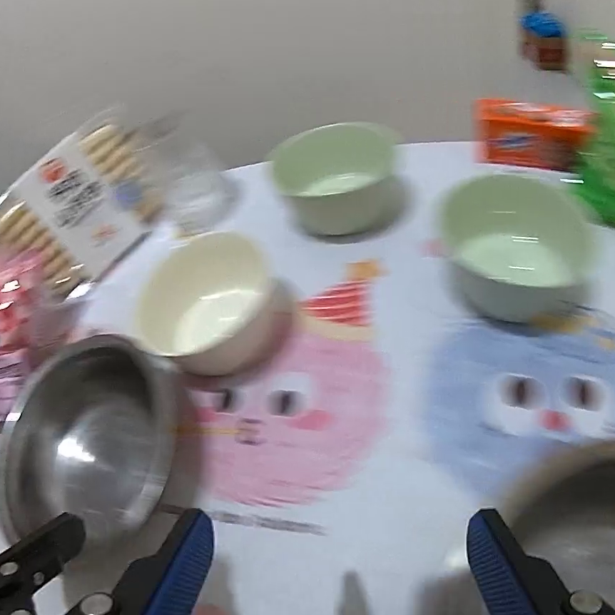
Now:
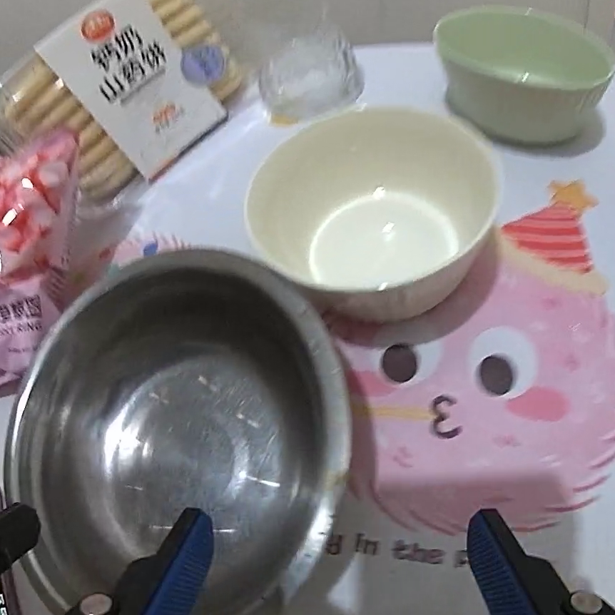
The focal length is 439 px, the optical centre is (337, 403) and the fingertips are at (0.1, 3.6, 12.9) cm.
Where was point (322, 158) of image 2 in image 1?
[183, 272]
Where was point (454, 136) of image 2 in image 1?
[256, 249]
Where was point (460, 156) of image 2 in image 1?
[260, 262]
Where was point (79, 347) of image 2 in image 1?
[42, 399]
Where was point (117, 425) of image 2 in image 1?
[65, 447]
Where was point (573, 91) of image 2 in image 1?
[359, 190]
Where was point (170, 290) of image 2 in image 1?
[97, 360]
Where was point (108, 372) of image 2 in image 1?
[61, 414]
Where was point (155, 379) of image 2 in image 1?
[90, 417]
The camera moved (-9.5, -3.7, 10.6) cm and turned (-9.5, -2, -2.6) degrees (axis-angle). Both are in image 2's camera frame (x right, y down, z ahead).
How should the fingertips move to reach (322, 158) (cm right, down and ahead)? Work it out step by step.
In image 1: (183, 272)
Lens distortion: too large to triangulate
Estimated depth ≈ 19.5 cm
Right of the camera ≈ -0.7 cm
Down from the camera ≈ -12.3 cm
Offset = (right, down, depth) - fingertips = (-0.7, -12.3, 19.5) - (0.1, 3.6, 12.9) = (-0.8, -15.9, 6.6) cm
Between the fingers? no
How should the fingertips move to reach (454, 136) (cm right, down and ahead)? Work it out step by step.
In image 1: (256, 249)
Lens distortion: too large to triangulate
Estimated depth ≈ 16.8 cm
Right of the camera ≈ 5.3 cm
Down from the camera ≈ -12.1 cm
Offset = (right, down, depth) - fingertips = (5.3, -12.1, 16.8) - (0.1, 3.6, 12.9) = (5.2, -15.7, 3.9) cm
Between the fingers? no
